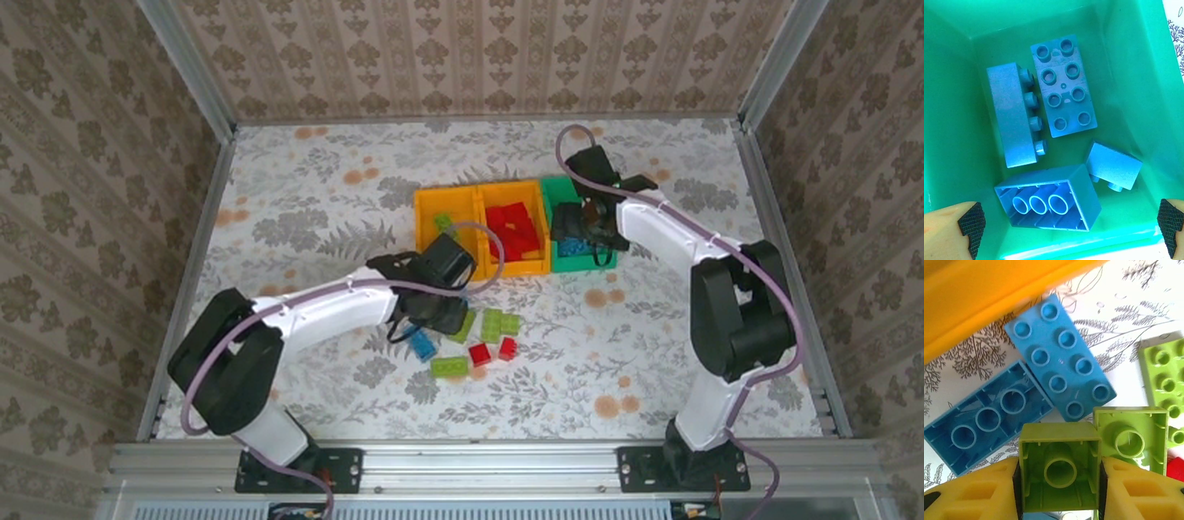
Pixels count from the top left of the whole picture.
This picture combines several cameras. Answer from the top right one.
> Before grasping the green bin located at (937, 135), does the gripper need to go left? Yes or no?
yes
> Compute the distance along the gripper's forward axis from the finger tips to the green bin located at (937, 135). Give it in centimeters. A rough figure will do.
Ignoring sideways offset, the green bin located at (937, 135) is ahead of the fingertips along the tool axis by 2 centimeters.
